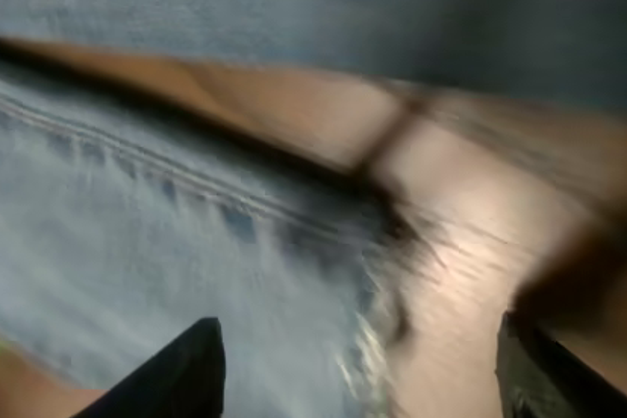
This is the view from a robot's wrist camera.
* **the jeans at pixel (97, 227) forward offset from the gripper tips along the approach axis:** 5.4 cm
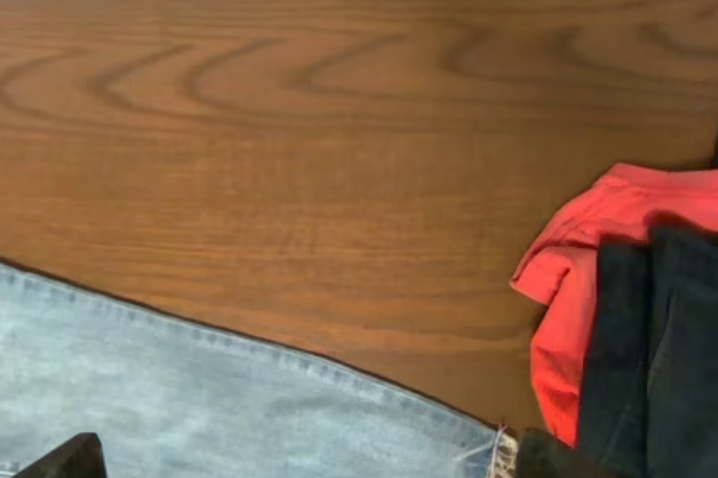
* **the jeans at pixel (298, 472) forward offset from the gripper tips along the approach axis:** 27.2 cm
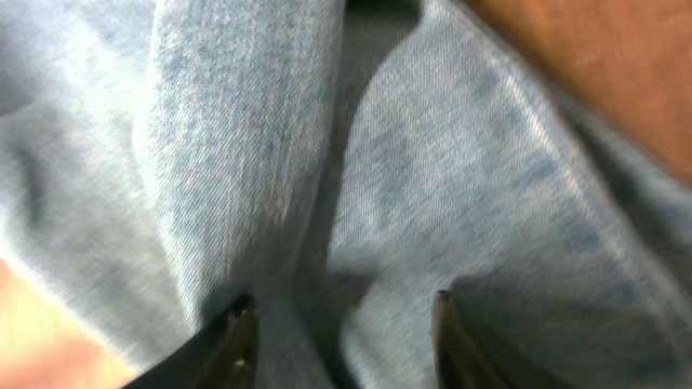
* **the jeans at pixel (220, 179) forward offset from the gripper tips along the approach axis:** 2.0 cm
